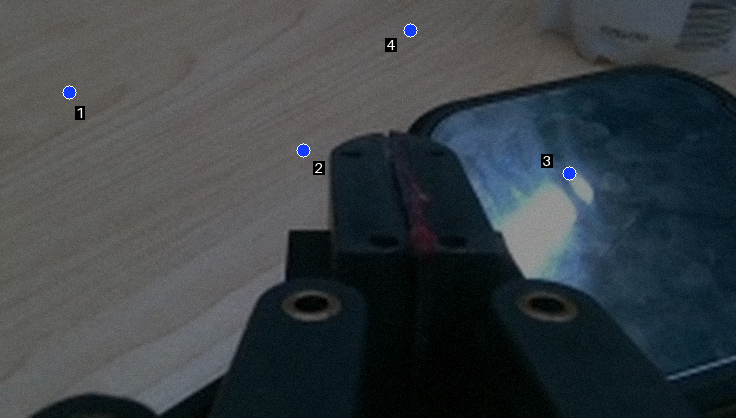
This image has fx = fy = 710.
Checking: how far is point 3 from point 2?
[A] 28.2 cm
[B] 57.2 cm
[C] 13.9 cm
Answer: C
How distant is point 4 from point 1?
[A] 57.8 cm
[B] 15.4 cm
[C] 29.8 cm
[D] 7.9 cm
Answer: B
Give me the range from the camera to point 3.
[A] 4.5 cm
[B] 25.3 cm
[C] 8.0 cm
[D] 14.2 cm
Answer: D
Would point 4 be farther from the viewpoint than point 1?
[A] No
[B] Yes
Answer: B
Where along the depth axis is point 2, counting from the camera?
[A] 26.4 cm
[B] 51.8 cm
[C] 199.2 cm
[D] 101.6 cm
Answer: A
